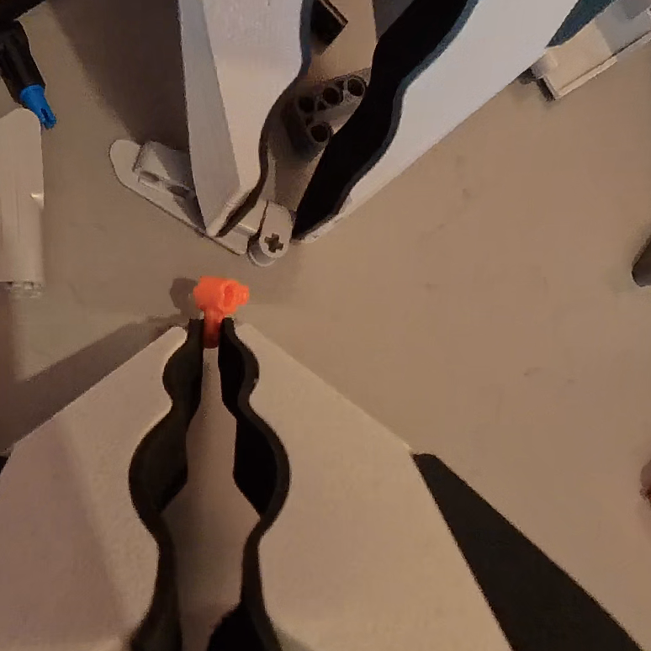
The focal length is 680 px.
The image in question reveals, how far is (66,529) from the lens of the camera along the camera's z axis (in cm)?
7.6

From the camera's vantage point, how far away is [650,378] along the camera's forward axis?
0.226m

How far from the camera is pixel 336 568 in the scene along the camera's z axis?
0.076m

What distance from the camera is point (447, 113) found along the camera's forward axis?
141 millimetres

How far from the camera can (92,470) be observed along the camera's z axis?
0.086m

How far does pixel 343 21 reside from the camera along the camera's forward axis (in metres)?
0.190

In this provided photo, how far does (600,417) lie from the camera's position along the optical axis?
0.213m

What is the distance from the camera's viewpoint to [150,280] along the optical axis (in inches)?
6.16
